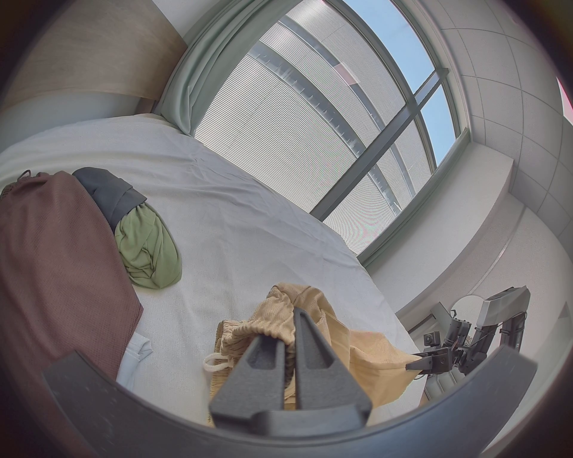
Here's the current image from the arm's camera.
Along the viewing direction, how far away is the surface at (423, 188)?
About 1.523 meters.
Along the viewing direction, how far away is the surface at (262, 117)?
About 0.930 meters.
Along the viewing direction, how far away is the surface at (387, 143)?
About 1.172 meters.
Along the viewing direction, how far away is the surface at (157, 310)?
About 0.155 meters.
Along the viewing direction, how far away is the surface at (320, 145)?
About 1.186 meters.
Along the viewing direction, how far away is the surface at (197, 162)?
About 0.579 meters.
